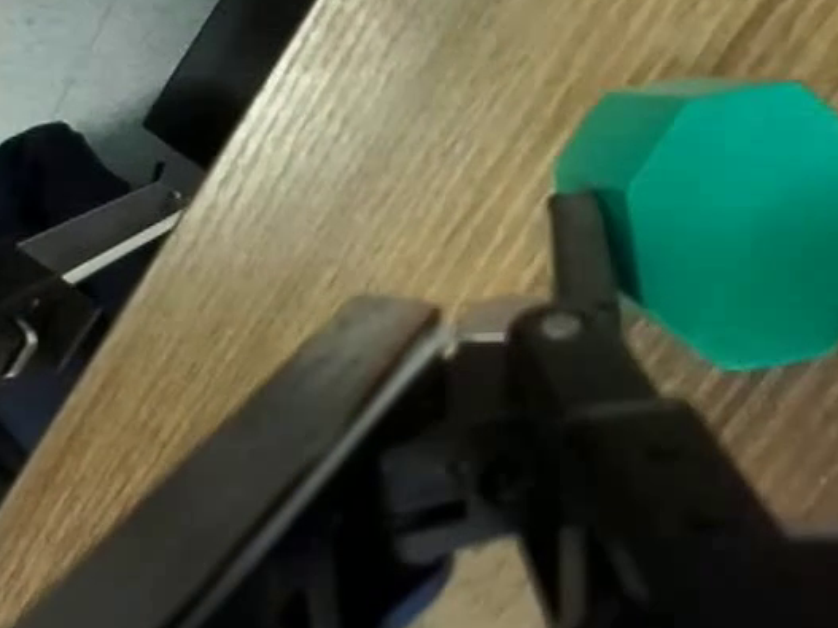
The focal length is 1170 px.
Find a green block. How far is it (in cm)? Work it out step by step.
Location: (733, 177)
Endpoints: (648, 312), (815, 95)
Size in the image = sqrt((815 - 648)^2 + (312 - 95)^2) = 274 px
Actual size: about 3.9 cm
Depth = focal length * actual size / size in the image = 1170 * 3.9 / 274 = 16.7 cm
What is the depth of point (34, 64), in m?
0.93
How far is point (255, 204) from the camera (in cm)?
23.3
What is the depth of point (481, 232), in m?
0.23
